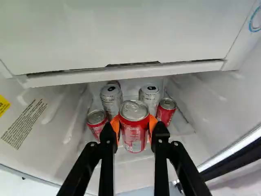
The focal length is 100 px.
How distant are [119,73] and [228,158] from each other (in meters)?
0.342

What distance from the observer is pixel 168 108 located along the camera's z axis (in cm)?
29.3

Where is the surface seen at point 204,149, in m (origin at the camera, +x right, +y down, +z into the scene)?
(0.226, 0.152, 0.309)

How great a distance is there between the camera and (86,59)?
0.415 feet

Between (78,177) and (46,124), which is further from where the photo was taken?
(46,124)

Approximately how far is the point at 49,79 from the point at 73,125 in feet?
0.587

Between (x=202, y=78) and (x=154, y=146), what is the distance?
0.266 meters

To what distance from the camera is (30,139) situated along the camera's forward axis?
5.88 inches

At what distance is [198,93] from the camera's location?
0.307 m

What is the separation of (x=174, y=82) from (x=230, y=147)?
0.944ft

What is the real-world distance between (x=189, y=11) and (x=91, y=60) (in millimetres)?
133

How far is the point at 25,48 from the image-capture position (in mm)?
103

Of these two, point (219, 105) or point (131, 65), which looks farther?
point (219, 105)

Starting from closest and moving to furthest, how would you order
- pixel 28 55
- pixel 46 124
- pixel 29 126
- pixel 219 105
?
pixel 28 55 < pixel 29 126 < pixel 46 124 < pixel 219 105

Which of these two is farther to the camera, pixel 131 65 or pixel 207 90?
pixel 207 90

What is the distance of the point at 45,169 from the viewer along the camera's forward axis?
0.550ft

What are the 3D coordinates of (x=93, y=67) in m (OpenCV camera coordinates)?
(-0.061, -0.051, 0.144)

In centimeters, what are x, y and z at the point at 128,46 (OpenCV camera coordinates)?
(-0.9, -7.2, 12.4)

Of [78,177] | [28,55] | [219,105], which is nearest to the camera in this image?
[78,177]

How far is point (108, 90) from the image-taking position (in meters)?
0.274

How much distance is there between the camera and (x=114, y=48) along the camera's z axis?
12.2 centimetres

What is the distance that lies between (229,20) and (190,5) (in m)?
0.066

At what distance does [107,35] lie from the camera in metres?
0.110
